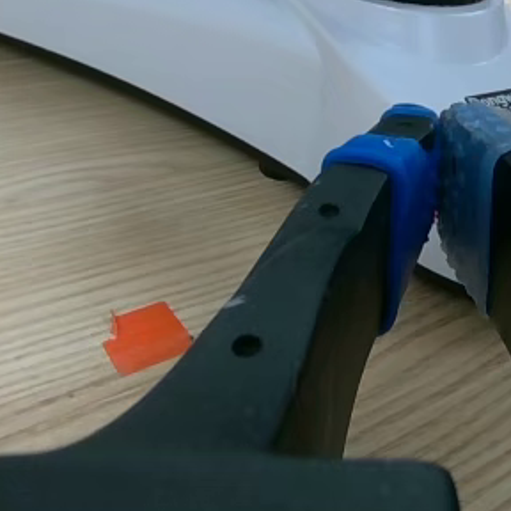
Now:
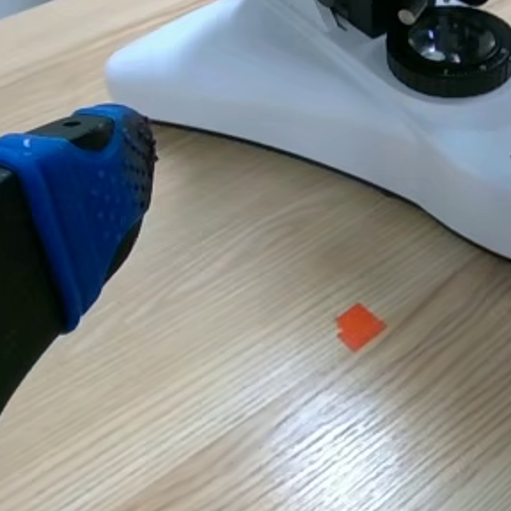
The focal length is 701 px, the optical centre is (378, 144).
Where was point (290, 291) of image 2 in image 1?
[53, 264]
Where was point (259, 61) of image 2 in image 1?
out of view
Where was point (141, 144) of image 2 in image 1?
on the gripper
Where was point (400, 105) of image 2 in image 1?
[307, 3]
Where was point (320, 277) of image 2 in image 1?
[114, 254]
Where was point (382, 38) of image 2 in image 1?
out of view
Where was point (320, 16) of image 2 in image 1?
out of view
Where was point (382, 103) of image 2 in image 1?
[281, 1]
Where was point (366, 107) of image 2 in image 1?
[256, 5]
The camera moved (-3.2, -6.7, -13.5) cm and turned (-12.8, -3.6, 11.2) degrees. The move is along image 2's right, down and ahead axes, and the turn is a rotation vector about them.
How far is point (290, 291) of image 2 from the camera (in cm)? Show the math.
Match in image 1: (53, 264)
Lens distortion: small
With the camera's turn undone = (53, 264) rotated by (12.8, 3.6, -11.2) degrees = (124, 160)
Parallax in x = 124 − 290 = -166 px
Pixels from centre = 124 − 378 = -254 px
Depth = (focal length × move right − pixels from centre × move ahead) / parallax = (701 × (-3.2) − (-254) × (-13.5)) / (-166) = (-2243.2 − 3429) / (-166) = -5672.2 / (-166) = 34.2 cm
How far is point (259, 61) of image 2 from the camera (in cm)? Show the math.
Match in image 1: out of view, so can't triangulate
Depth by eye ≈ 37.9 cm
